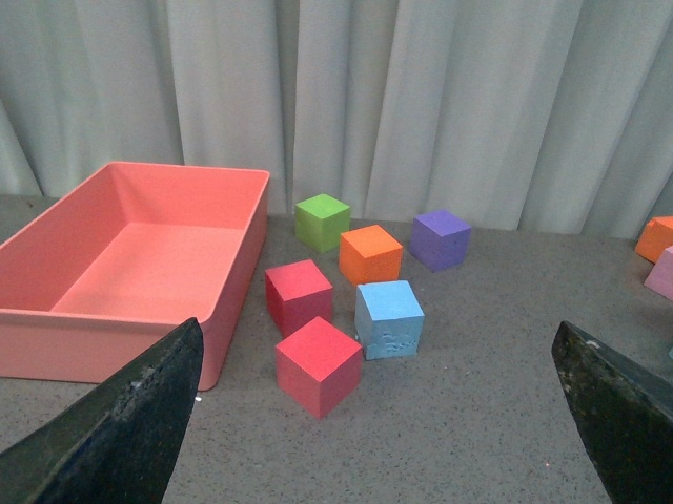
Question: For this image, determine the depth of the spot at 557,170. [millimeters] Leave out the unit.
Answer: 671

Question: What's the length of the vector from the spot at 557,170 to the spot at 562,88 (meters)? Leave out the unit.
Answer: 0.126

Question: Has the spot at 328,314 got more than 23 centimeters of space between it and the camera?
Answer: Yes.

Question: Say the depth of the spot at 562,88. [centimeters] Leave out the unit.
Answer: 61.4

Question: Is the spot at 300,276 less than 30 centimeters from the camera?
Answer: No.

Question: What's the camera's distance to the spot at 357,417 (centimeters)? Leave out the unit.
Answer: 40.0

